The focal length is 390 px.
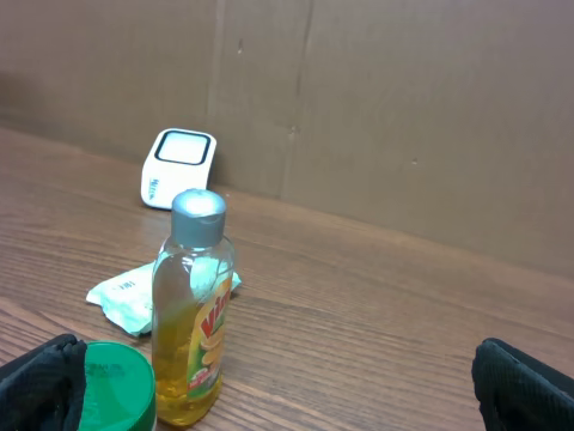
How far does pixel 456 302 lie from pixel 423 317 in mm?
65

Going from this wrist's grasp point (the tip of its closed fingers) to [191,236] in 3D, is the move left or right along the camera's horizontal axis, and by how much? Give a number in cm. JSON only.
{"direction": "left", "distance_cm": 5.4}

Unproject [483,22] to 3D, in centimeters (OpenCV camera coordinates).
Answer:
(25.2, -24.8, 49.1)

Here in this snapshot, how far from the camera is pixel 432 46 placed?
0.52 metres

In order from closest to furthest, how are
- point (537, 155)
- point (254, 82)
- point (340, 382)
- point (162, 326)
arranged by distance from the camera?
point (162, 326) → point (340, 382) → point (537, 155) → point (254, 82)

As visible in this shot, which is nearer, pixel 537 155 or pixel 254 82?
pixel 537 155

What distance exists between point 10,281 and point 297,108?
0.43 meters

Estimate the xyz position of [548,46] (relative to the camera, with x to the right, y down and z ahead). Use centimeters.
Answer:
(32.9, -21.3, 48.2)

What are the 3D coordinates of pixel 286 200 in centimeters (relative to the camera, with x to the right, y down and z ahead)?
(-0.1, -2.5, 66.1)

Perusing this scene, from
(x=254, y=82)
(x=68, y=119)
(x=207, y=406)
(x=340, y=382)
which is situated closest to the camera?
(x=207, y=406)

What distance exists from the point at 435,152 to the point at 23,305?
534 mm

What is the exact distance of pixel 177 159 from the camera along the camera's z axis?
0.55 meters

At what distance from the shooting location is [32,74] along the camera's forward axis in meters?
0.72

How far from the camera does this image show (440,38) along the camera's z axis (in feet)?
1.68

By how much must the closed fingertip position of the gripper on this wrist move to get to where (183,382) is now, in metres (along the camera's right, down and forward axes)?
(-0.067, 0.073, 0.155)

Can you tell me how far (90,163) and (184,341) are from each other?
0.54 m

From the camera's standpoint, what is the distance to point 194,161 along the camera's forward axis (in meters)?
0.56

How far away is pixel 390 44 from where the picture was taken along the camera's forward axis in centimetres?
53.0

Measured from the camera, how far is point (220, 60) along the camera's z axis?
604 mm

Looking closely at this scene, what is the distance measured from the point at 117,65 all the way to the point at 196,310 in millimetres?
581

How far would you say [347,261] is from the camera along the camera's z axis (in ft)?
1.67

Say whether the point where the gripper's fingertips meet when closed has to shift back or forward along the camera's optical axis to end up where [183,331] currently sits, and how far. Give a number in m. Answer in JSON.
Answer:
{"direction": "forward", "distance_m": 0.139}

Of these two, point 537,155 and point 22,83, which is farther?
point 22,83

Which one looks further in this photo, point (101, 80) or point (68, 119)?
point (68, 119)

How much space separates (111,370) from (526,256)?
1.949ft

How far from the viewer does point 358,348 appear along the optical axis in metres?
0.37

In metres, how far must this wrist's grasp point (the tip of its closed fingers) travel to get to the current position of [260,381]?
0.24
